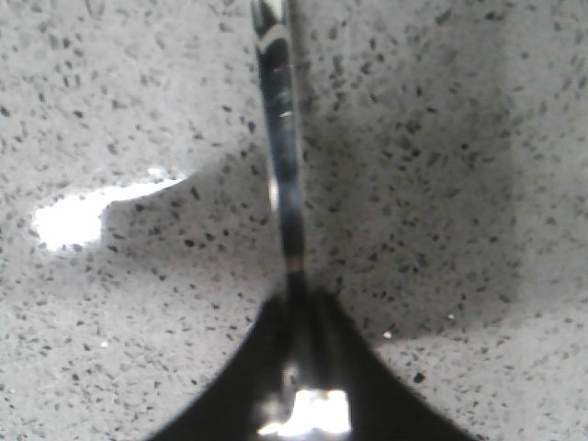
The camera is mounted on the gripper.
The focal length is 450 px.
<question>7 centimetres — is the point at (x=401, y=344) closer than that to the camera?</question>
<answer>no</answer>
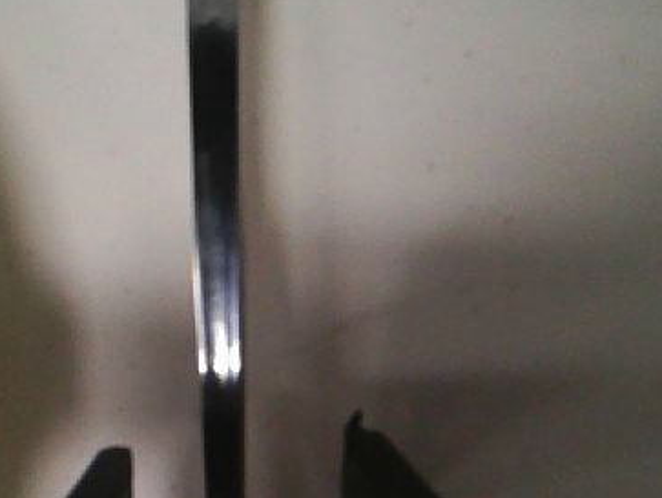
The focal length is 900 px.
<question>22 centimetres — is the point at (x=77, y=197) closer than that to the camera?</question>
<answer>yes</answer>
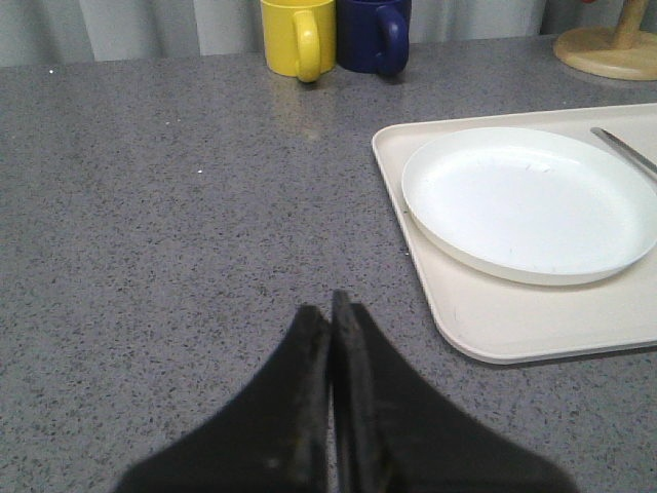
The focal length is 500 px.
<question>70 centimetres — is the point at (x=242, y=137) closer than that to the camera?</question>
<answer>yes</answer>
